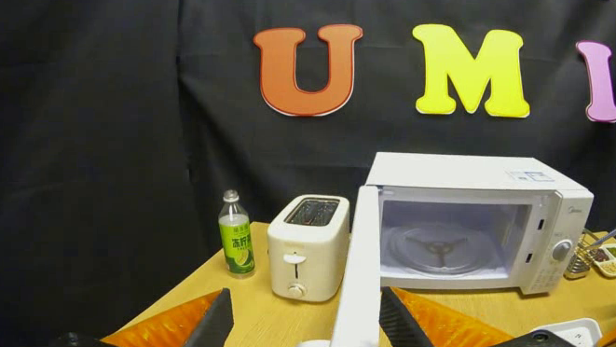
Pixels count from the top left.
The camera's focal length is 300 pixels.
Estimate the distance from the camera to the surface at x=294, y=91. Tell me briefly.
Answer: I'd say 78.1 centimeters.
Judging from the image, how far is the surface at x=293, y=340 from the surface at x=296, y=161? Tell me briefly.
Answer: 53.4 centimeters
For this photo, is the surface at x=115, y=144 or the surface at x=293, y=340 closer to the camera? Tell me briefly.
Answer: The surface at x=293, y=340 is closer to the camera.
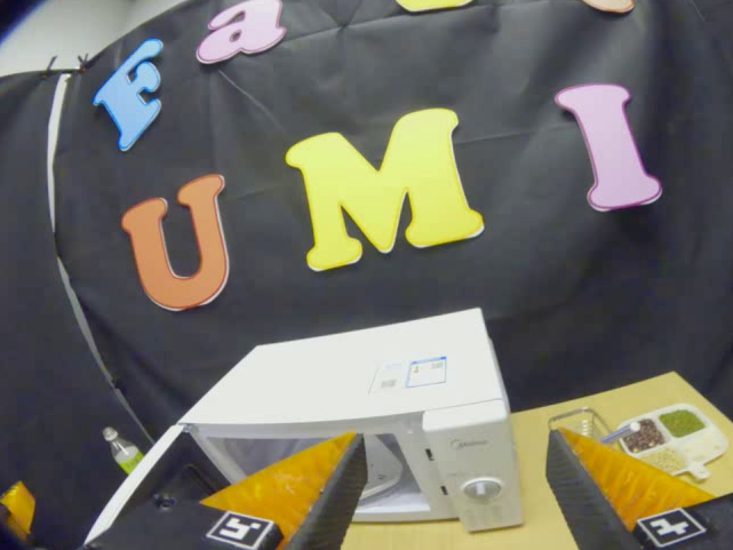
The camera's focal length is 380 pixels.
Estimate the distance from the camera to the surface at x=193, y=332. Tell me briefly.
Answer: I'd say 77.1 centimeters.
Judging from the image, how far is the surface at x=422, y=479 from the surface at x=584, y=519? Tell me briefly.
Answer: 35.0 centimeters
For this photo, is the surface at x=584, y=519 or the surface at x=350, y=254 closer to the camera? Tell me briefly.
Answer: The surface at x=584, y=519 is closer to the camera.
